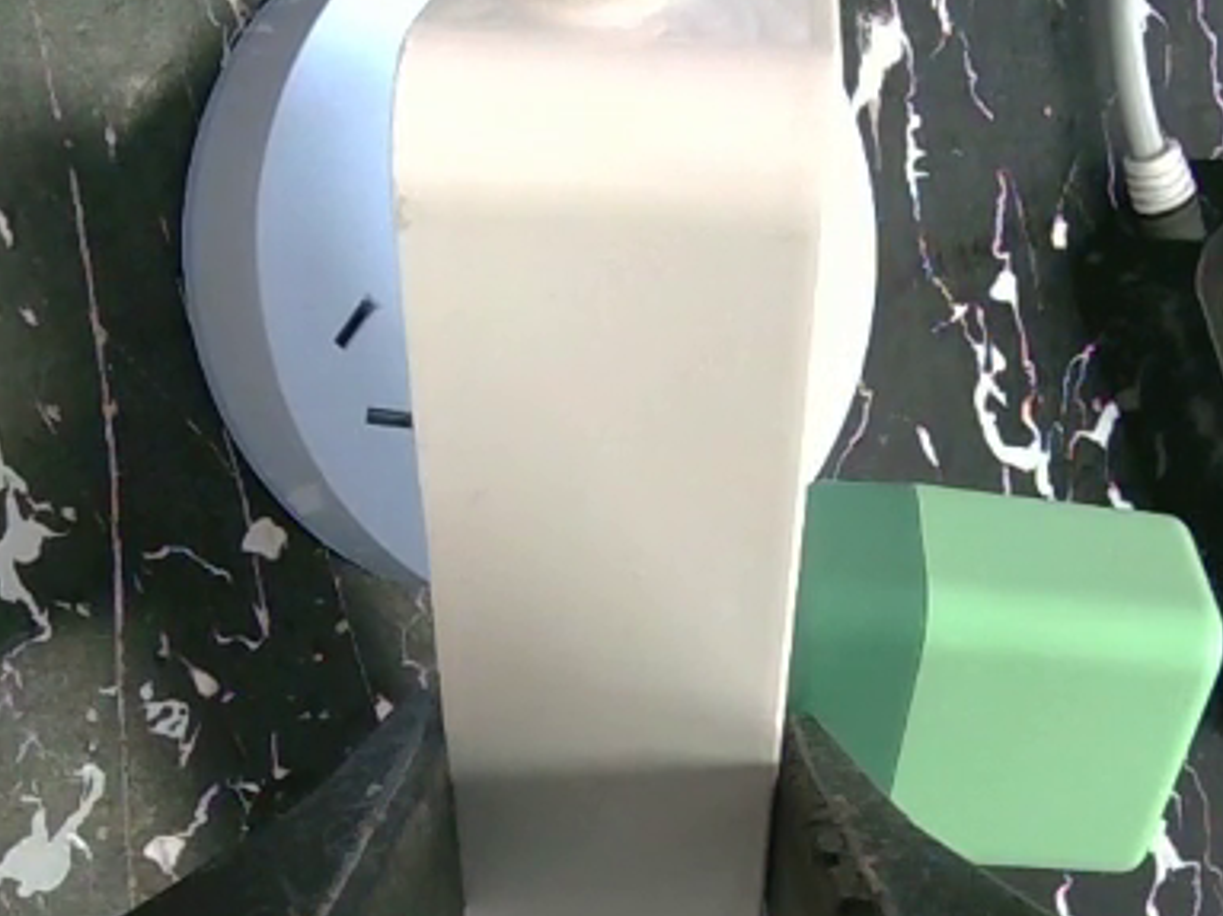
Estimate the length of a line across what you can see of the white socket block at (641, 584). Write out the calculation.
True span ≈ 2.9 cm
Opposite edges: (432, 572), (792, 594)
Apparent span = √((792 − 432)² + (594 − 572)²) = 361 px
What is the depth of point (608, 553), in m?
0.111
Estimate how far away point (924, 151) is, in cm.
27.6
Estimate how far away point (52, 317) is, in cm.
18.7
